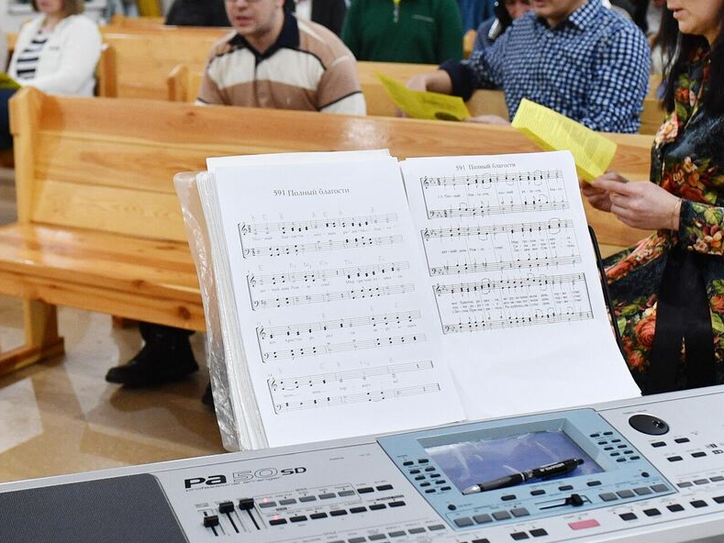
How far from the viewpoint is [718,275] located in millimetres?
2017

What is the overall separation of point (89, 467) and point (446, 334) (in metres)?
1.92

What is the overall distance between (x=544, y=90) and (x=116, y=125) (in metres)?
1.18

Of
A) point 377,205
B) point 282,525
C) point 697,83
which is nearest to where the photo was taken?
point 282,525

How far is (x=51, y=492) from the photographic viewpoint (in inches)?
45.8

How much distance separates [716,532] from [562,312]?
0.43 meters

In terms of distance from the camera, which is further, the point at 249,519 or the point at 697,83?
the point at 697,83

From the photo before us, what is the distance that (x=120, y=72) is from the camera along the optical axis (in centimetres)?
638

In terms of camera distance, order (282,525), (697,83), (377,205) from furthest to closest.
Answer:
(697,83), (377,205), (282,525)

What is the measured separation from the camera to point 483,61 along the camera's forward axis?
4.07 metres

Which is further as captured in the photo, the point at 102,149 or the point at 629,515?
the point at 102,149

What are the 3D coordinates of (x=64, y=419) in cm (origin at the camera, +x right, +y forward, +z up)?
(-82, 347, -41)

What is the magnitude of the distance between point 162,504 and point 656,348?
1.11 m

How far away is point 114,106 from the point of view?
3593 mm

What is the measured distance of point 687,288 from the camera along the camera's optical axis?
2024 millimetres

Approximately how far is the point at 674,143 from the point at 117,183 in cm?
198

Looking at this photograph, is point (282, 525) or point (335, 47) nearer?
point (282, 525)

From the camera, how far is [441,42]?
5.05 meters

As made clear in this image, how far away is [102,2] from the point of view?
1004 centimetres

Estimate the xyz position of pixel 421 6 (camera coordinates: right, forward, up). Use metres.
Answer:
(0.23, 5.03, 1.02)

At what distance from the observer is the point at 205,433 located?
3.38 metres

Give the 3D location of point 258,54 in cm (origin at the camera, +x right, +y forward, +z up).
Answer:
(-31, 378, 64)

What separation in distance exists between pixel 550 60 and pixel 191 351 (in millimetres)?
1397
